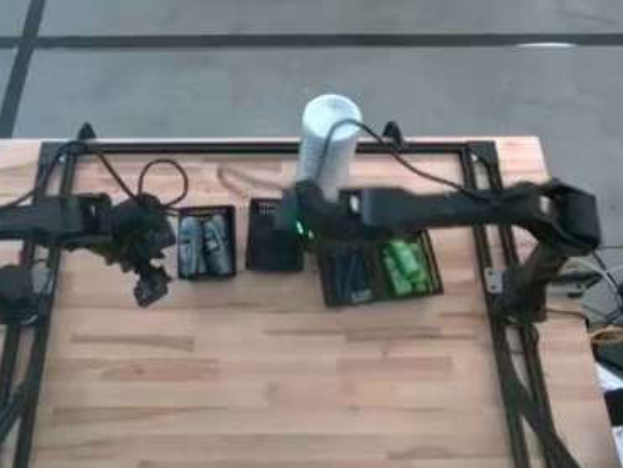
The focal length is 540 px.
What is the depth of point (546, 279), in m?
0.832
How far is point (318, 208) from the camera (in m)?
0.742
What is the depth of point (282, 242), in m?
0.847
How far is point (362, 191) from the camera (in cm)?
75.4
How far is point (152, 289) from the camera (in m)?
0.866
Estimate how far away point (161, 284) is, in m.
0.869
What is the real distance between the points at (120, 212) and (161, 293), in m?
0.158
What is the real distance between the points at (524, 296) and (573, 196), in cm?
25.1
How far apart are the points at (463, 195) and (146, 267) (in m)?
0.512
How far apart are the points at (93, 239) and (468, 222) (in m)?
0.514
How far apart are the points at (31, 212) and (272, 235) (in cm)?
35.2
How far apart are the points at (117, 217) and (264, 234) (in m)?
0.222
